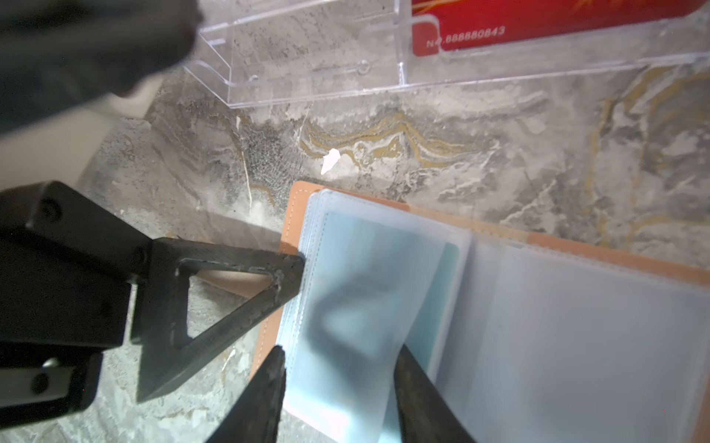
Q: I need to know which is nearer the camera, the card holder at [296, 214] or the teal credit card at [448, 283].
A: The teal credit card is closest.
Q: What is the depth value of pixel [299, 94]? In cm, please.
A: Maybe 12.9 cm.
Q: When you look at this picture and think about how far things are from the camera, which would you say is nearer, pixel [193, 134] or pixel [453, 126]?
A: The nearer one is pixel [453, 126].
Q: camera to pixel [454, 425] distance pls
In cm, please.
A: About 6.0 cm from the camera.
